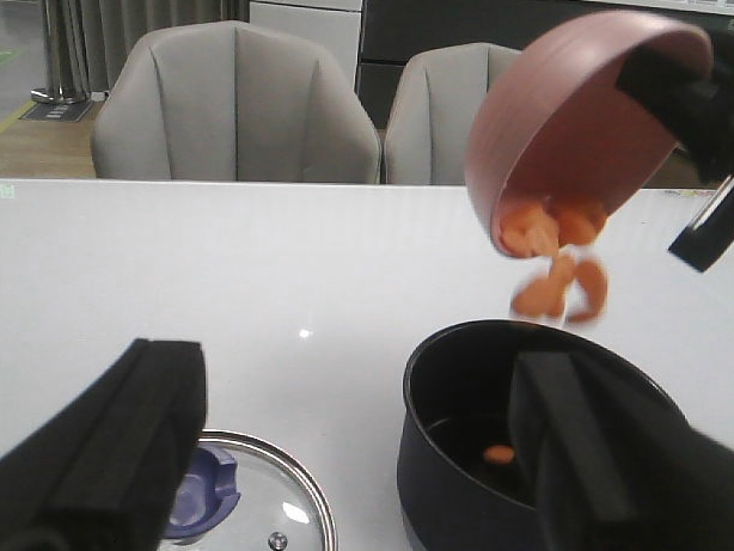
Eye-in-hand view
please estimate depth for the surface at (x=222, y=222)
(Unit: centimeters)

The surface at (x=222, y=222) sits about 72 centimeters away.

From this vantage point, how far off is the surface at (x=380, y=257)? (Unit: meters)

It's about 0.68 meters away.

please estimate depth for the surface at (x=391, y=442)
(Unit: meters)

The surface at (x=391, y=442) sits about 0.43 meters away.

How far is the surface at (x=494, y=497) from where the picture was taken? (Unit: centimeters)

It's roughly 30 centimeters from the lens.

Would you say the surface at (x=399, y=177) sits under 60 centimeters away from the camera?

no

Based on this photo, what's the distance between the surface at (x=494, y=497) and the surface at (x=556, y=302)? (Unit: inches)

roughly 4 inches

